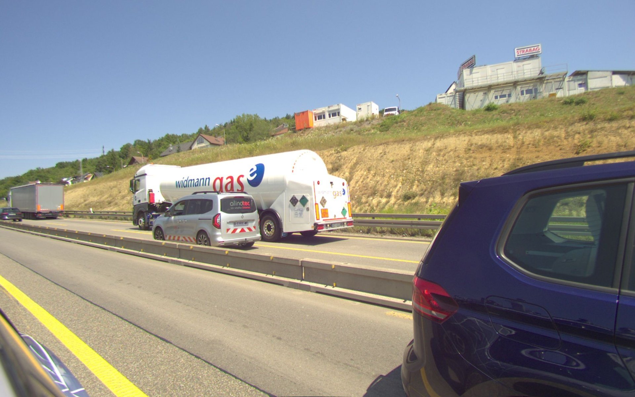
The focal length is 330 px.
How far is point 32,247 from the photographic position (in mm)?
12283

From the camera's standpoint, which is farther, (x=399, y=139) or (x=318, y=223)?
(x=399, y=139)

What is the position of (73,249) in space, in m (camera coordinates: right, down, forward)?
(-8.18, 1.72, 11.30)

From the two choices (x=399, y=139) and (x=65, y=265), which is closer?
(x=65, y=265)

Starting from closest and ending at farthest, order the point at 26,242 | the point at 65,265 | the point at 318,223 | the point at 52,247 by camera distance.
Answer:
the point at 65,265, the point at 318,223, the point at 52,247, the point at 26,242

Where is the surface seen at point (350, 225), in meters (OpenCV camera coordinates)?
(1.35, 0.95, 11.67)

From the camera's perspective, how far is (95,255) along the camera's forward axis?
384 inches

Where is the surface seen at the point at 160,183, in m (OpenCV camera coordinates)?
(-8.60, -0.78, 18.71)

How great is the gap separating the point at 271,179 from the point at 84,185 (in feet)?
256

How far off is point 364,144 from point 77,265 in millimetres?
23574

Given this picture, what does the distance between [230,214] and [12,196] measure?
2052 inches

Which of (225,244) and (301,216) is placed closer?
(225,244)

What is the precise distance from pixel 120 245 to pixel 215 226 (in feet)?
11.7

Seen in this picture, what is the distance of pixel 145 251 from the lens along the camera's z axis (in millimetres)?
9336

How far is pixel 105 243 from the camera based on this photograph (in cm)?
1114

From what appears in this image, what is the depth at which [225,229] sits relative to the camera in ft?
29.7

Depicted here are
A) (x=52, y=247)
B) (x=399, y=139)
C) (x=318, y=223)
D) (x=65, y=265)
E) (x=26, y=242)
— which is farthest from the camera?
(x=399, y=139)

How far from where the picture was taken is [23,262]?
349 inches

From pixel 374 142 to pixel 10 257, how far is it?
75.6 ft

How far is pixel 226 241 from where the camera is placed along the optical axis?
354 inches

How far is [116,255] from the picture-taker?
32.2 feet

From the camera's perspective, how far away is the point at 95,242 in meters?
11.8

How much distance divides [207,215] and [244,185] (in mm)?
3755
